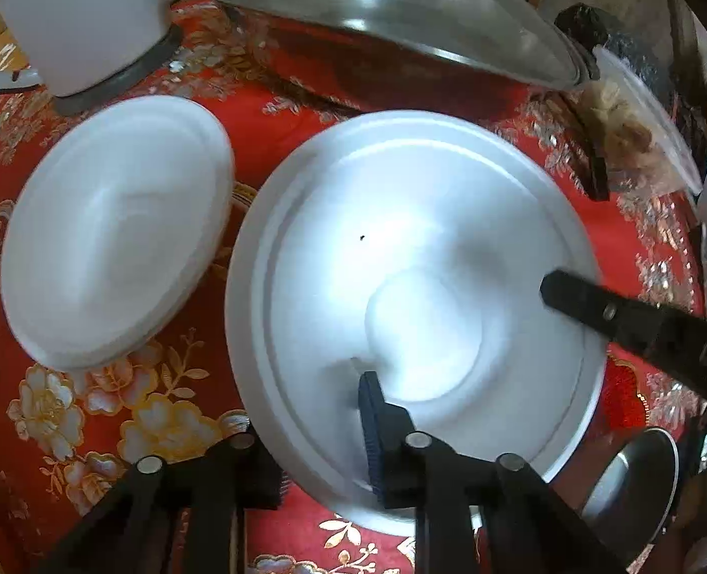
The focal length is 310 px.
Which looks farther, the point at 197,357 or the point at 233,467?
the point at 197,357

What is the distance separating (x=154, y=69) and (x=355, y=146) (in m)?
0.21

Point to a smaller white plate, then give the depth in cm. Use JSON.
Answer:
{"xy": [117, 233], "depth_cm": 12.6}

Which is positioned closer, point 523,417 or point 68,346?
point 68,346

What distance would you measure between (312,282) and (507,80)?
0.399ft

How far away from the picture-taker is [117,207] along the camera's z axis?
0.12 meters

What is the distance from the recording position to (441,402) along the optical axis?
130 millimetres

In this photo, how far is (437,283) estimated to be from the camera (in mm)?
141

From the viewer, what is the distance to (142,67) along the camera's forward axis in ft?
0.52

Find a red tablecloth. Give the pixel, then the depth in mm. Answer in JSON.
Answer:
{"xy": [92, 415], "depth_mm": 106}

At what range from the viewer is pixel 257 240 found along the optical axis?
91 millimetres

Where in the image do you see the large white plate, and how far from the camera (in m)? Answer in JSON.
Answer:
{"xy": [395, 252], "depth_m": 0.135}

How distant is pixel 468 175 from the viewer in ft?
0.41

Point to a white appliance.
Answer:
(76, 25)

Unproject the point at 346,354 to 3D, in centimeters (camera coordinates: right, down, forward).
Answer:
(-0.3, 2.6, 11.9)

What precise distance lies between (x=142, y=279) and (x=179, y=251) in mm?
47

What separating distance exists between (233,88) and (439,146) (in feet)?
0.49

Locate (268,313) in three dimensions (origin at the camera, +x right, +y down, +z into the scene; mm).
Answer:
(-26, 8, 91)

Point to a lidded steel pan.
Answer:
[395,16]

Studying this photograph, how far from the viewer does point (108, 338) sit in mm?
84

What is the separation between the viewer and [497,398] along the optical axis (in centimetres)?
12.3

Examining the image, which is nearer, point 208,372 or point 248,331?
point 248,331
